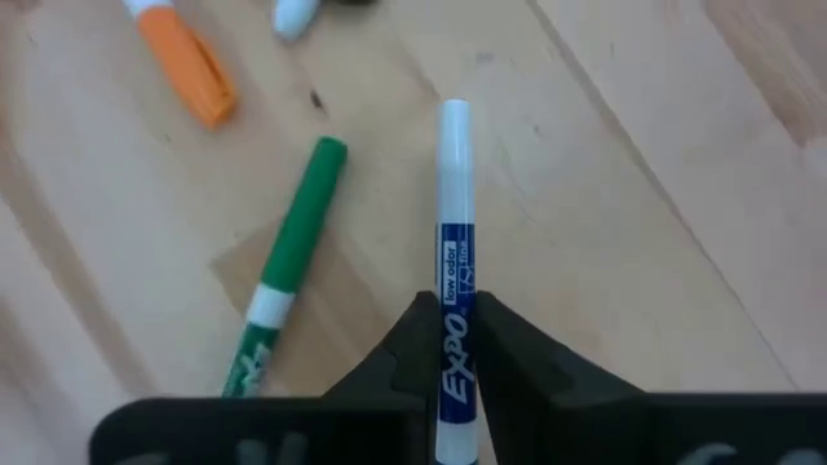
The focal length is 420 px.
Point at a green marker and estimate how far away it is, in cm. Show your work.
Pixel: (287, 270)
Opposite edges: (266, 262), (304, 276)
Apparent size = sqrt((304 - 266)**2 + (276 - 262)**2) = 40 px
True size ~ 1.2 cm
Distance = focal length * true size / apparent size = 420 * 1.2 / 40 = 12.6 cm
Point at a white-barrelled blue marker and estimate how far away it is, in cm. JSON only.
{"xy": [454, 246], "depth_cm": 10.0}
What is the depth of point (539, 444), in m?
0.06
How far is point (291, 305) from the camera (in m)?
0.13
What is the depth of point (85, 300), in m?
0.13
